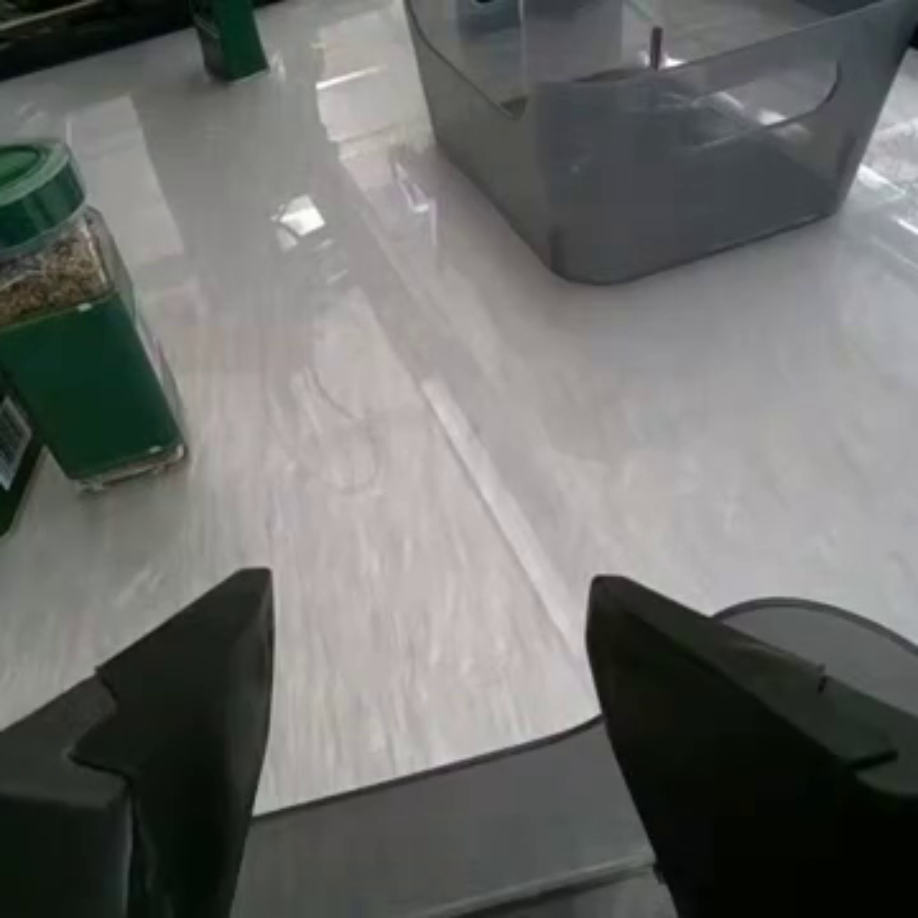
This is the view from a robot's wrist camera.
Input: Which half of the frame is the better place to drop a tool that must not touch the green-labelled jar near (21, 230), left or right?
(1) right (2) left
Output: 1
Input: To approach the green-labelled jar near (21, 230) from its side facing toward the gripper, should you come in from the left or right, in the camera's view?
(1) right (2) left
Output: 1
